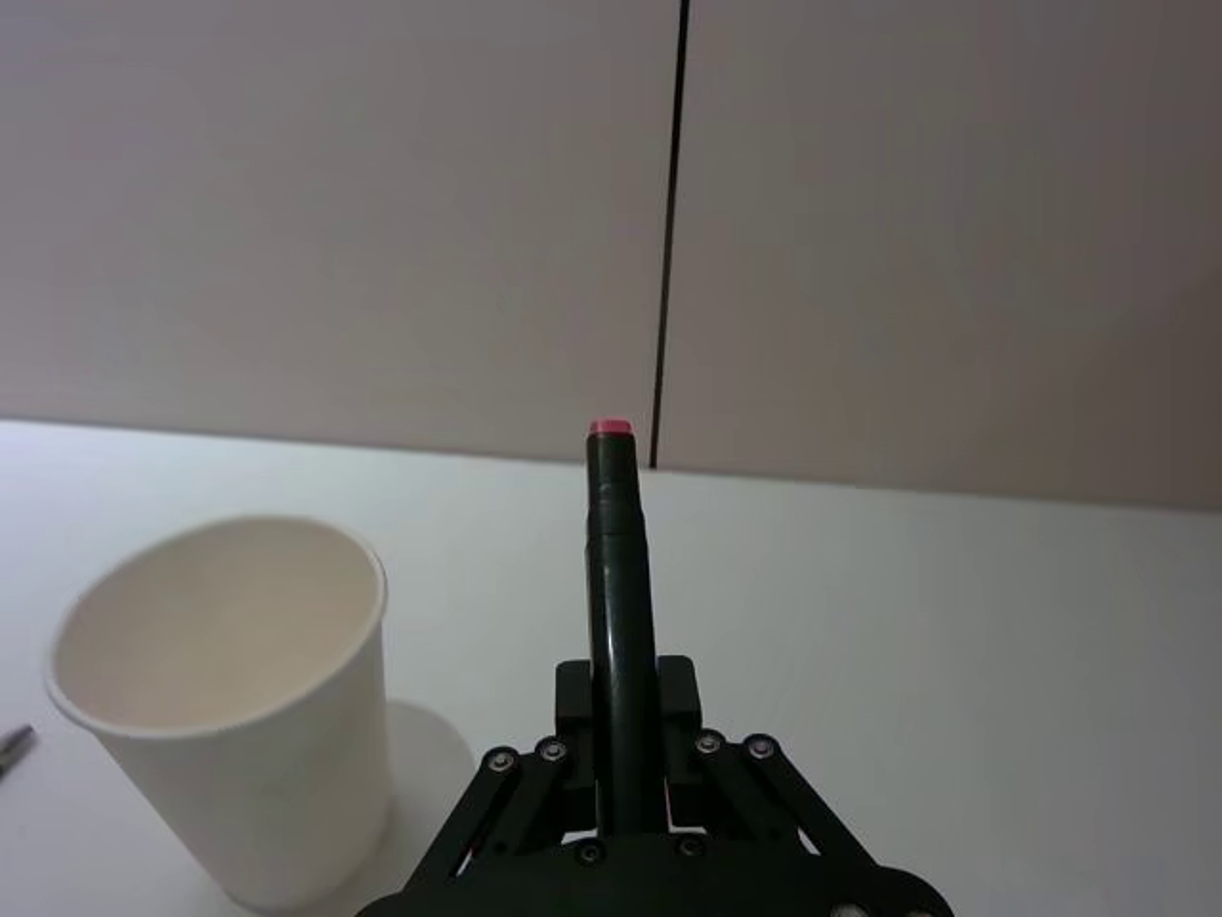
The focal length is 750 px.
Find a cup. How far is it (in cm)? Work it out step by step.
Location: (218, 660)
Edges: (144, 552), (385, 816)
Span in pixels = sqrt((385 - 144)^2 + (816 - 552)^2) = 357 px
True span: about 12.1 cm
Depth = focal length * true span / span in pixels = 750 * 12.1 / 357 = 25.4 cm
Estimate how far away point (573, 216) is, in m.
0.389
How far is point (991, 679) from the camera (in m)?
0.350
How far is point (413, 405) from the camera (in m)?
0.464
